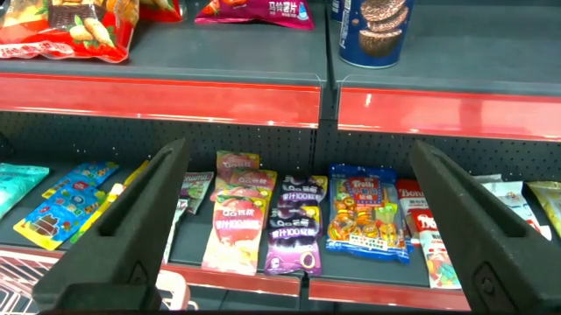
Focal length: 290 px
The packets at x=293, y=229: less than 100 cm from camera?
yes
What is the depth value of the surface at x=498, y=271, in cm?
~7.8 cm
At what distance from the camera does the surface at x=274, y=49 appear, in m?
~0.333 m
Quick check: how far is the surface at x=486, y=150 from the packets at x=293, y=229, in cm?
~49.8 cm
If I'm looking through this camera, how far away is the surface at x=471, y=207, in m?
~0.090 m
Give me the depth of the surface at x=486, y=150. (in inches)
~26.7 in
